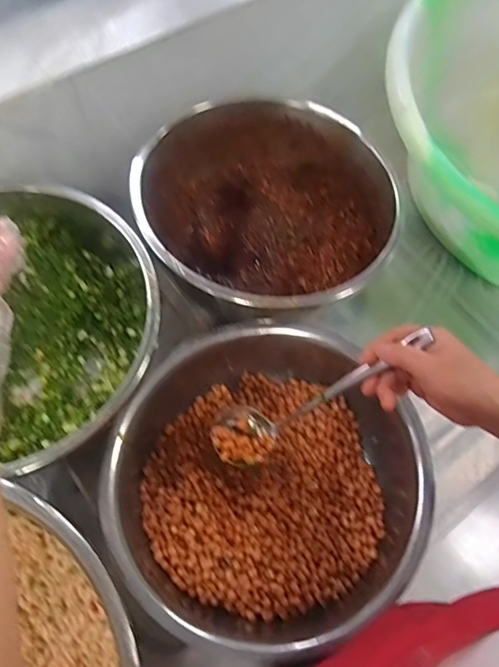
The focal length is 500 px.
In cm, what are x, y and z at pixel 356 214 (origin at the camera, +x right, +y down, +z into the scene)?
(15.5, -17.2, 72.6)

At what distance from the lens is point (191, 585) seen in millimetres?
541

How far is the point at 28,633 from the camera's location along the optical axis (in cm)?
47.4

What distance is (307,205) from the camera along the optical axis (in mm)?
765

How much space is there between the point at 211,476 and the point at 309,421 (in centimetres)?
14.4

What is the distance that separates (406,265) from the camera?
2.586 feet

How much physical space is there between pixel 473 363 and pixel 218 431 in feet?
0.821

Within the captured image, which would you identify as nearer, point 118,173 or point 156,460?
point 156,460

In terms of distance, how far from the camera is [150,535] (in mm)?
564

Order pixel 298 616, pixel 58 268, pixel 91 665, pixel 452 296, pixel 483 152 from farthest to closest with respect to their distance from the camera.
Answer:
pixel 483 152 > pixel 452 296 > pixel 58 268 > pixel 298 616 > pixel 91 665

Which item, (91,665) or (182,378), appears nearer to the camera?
(91,665)

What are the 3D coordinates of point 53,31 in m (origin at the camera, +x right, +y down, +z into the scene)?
(-0.234, -0.360, 0.607)

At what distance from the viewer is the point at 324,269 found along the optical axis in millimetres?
684

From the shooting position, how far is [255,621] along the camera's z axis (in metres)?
0.528

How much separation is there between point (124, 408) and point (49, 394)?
0.465 feet

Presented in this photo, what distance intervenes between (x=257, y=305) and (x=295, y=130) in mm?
327

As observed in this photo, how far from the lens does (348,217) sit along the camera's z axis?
28.69 inches

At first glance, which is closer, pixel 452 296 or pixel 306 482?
pixel 306 482

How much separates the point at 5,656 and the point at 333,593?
14.61 inches

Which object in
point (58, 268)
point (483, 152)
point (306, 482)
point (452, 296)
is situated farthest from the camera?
point (483, 152)

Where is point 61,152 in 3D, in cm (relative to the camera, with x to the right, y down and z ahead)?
(-24.3, -23.4, 65.8)

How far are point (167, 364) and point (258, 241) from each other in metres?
0.270

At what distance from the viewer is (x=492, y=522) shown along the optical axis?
1356 millimetres
